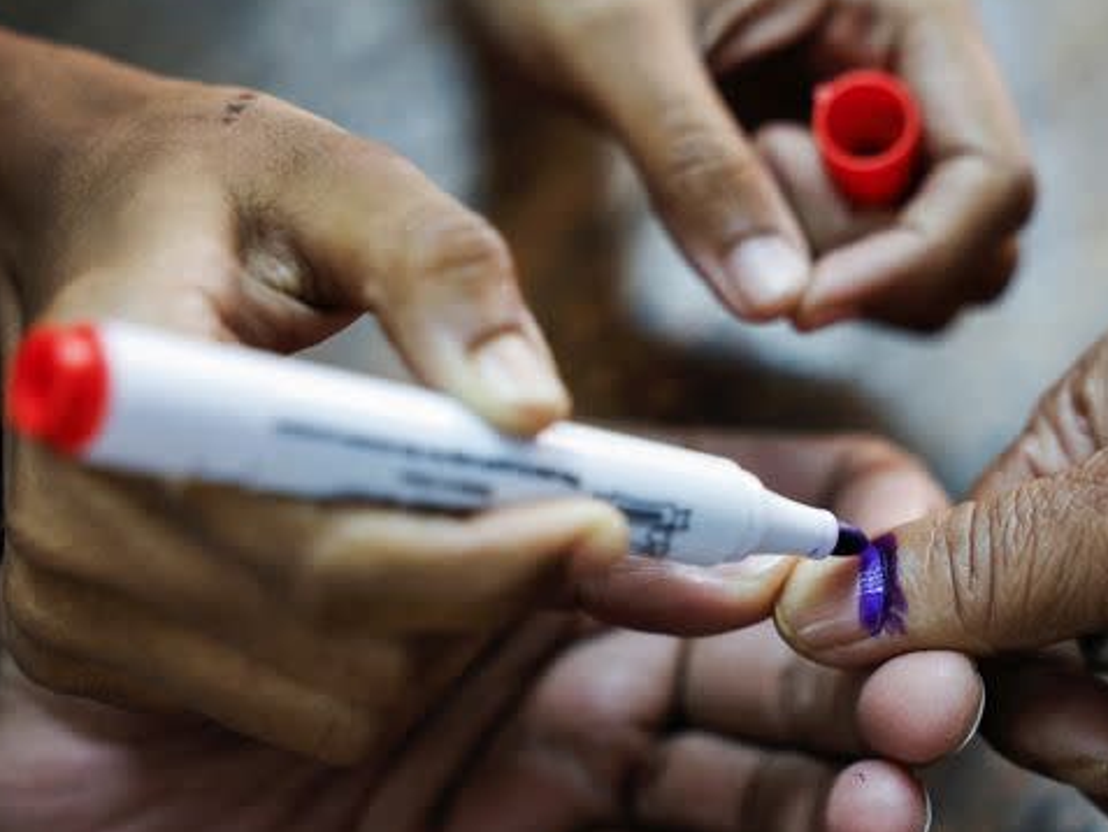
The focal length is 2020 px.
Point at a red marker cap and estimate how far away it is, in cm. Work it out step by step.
Position in the image: (867, 135)
Endpoints: (853, 70), (883, 205)
Apparent span = √((883 - 853)² + (205 - 70)²) = 138 px
True span ≈ 2.5 cm
Distance from the camera = focal length × true span / apparent span = 2020 × 2.5 / 138 = 36.6 cm
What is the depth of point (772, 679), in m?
0.33
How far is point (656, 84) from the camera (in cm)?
35.2
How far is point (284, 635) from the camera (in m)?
0.26
